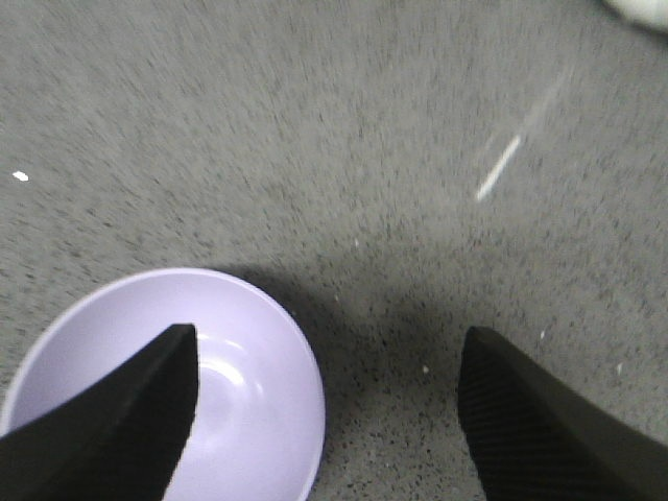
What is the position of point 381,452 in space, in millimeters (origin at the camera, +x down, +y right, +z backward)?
(117, 25, -279)

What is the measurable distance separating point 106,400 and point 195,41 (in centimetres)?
33.0

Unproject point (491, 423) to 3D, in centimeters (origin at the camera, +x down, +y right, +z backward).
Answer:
(3.6, 3.0, -10.0)

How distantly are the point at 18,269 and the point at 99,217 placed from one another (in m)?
0.051

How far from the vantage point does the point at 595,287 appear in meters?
0.323

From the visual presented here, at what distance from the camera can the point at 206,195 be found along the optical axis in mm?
320

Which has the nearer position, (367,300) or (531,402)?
(531,402)

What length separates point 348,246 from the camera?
31.8 cm

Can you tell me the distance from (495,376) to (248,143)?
0.268 m

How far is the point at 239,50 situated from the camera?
0.364 metres

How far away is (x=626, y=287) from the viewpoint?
1.066 feet

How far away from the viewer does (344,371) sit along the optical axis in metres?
0.292

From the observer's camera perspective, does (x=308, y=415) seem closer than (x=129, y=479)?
No

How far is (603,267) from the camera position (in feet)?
1.077

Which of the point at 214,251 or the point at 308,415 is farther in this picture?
the point at 214,251

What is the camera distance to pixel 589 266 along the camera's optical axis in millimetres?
328

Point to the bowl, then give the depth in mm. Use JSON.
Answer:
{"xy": [262, 418], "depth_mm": 261}

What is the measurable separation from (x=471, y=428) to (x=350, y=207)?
22.5cm
